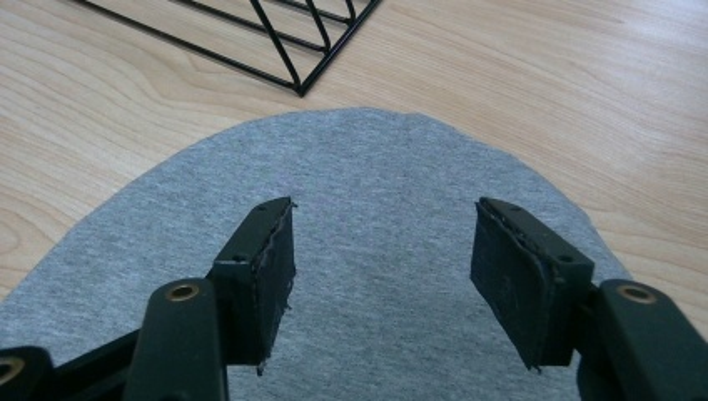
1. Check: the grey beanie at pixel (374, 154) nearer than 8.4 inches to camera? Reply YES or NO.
YES
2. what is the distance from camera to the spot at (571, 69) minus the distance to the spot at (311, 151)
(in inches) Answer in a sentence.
The gap is 1.6 inches.
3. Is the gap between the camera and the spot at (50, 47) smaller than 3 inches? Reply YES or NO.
NO
